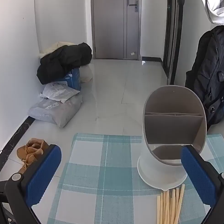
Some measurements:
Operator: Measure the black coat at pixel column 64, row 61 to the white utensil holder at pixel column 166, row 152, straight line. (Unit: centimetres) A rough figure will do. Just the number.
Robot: 106
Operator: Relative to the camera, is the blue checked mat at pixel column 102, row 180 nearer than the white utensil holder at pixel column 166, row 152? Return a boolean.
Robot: False
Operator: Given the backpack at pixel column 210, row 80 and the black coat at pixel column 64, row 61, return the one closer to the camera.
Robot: backpack
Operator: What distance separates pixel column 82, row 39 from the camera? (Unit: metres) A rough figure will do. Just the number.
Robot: 2.05
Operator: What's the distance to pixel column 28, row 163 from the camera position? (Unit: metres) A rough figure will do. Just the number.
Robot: 0.66
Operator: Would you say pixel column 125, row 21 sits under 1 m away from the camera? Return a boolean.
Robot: False
